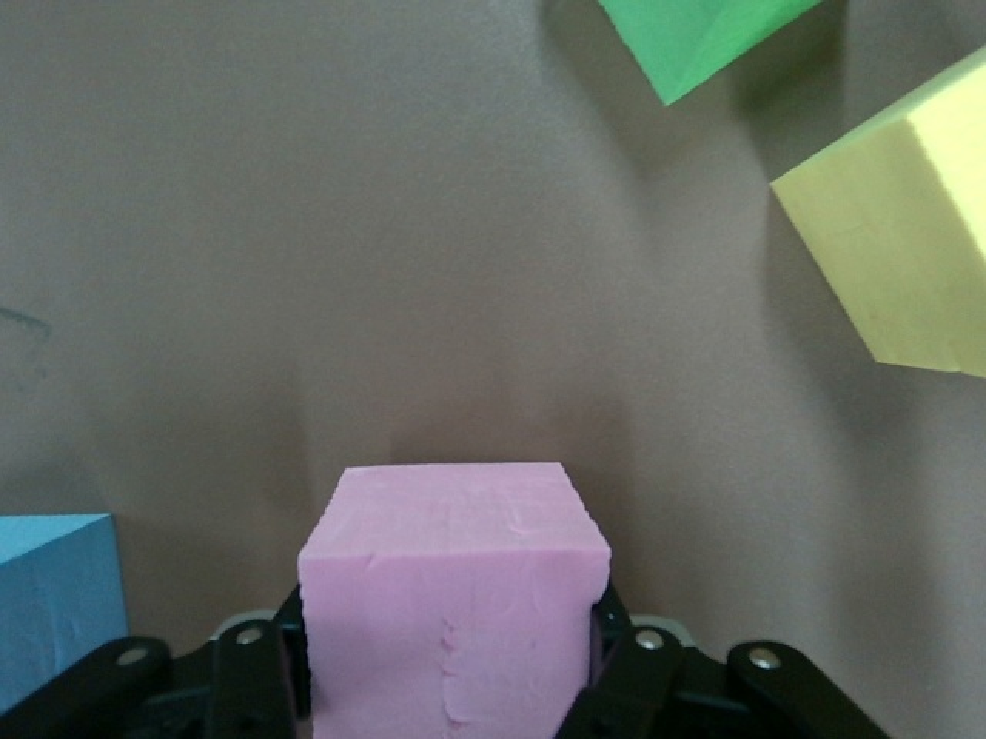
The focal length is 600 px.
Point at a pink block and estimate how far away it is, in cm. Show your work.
Position in the image: (453, 578)
Edge pixels: (304, 601), (595, 601)
Apparent span = 595 - 304 = 291 px
Actual span ≈ 5.7 cm
Distance from the camera = focal length · actual span / apparent span = 600 · 5.7 / 291 = 11.8 cm
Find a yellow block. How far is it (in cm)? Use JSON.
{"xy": [885, 207], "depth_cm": 12.6}
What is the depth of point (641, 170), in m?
0.168
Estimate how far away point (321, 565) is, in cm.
11.1
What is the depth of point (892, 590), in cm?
17.6
